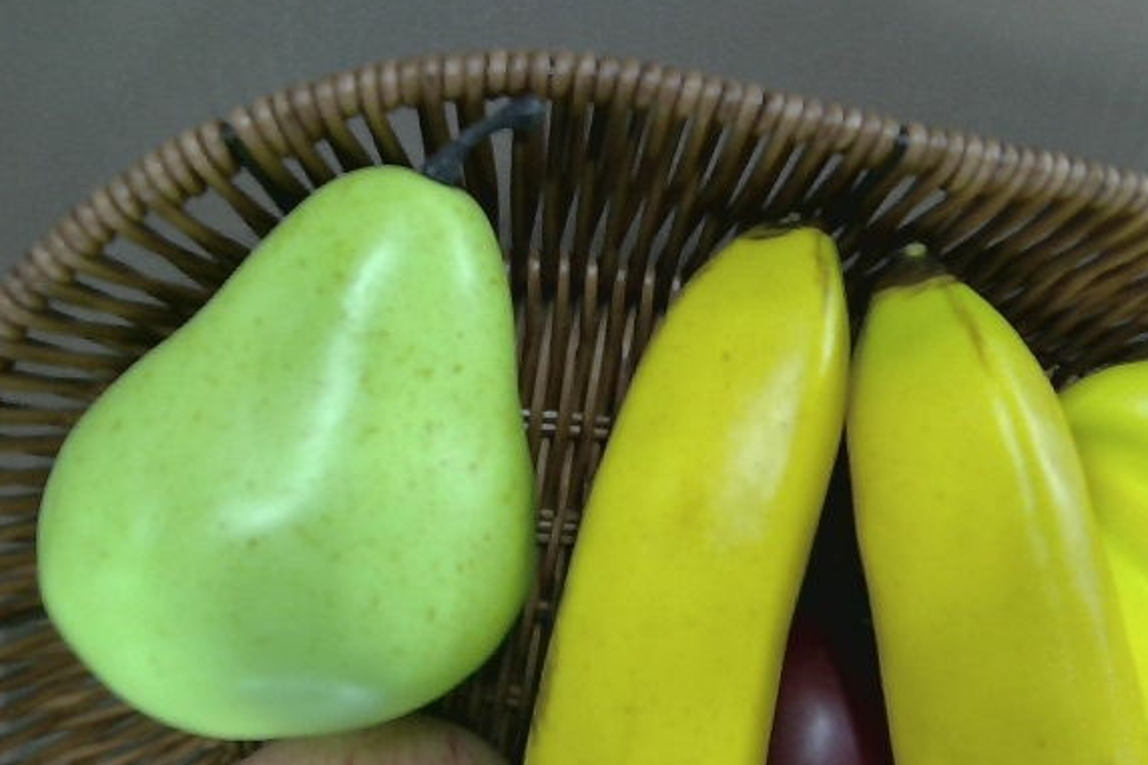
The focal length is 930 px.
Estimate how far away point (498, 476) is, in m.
0.139
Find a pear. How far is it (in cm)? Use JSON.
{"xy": [292, 470], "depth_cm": 12.6}
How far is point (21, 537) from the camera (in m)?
0.168
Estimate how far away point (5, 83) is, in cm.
17.2
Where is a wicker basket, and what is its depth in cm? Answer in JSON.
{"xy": [159, 207], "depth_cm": 14.2}
